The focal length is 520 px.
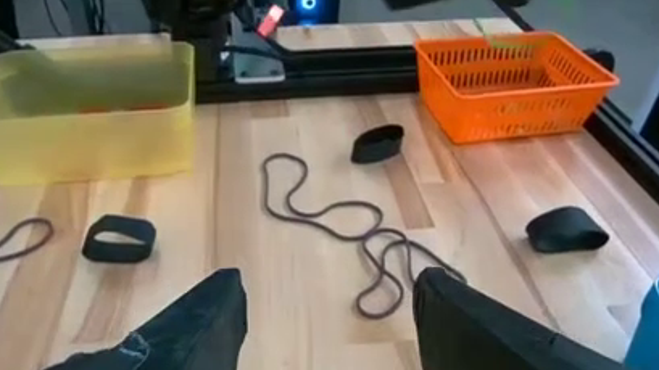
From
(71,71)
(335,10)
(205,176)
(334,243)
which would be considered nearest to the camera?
(334,243)

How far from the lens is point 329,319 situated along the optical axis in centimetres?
33.0

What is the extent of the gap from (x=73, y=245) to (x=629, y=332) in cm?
37.5

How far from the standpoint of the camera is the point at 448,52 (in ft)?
1.77

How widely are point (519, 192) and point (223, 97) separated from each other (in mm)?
293

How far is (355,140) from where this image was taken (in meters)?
0.46

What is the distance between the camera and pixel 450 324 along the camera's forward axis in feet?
0.29

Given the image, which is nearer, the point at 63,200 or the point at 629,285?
the point at 629,285

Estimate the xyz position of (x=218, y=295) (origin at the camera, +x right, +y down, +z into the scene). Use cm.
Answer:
(-1.9, 1.9, 8.8)

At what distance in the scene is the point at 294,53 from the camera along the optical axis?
22.69 inches

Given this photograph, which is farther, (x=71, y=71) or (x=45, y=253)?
(x=71, y=71)

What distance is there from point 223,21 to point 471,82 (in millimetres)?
259

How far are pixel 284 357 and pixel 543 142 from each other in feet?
1.07

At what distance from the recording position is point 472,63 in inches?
21.65

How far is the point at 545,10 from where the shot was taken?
117.63 inches

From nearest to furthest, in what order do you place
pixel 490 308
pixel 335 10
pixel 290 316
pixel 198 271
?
1. pixel 490 308
2. pixel 290 316
3. pixel 198 271
4. pixel 335 10

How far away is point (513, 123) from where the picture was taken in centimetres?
48.1

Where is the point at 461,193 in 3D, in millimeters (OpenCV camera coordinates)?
(105, 7, 434)

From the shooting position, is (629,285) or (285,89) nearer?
(629,285)

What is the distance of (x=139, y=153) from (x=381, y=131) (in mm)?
206

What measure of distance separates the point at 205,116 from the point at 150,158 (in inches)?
4.10

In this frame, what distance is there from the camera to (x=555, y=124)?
19.52 inches

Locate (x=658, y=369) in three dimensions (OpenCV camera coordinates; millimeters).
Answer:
(169, 96, 280)
